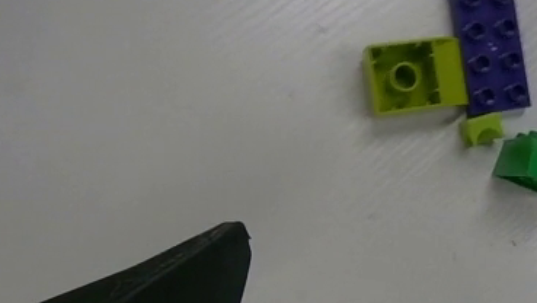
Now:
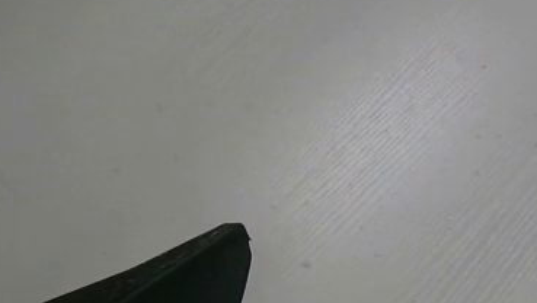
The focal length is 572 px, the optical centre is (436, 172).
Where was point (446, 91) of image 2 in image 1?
out of view
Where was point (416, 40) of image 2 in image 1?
out of view
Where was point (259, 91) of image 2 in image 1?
out of view
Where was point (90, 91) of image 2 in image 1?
out of view
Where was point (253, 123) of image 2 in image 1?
out of view
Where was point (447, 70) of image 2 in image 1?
out of view
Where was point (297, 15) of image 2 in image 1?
out of view
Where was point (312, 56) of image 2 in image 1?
out of view
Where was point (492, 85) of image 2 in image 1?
out of view
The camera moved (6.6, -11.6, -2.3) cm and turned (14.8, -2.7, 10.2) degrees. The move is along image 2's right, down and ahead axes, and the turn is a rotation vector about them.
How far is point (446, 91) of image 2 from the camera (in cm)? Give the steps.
In image 1: out of view, so can't triangulate
Depth ~ 37.5 cm
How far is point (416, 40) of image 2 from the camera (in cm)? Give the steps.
In image 1: out of view, so can't triangulate
Depth ~ 38.3 cm
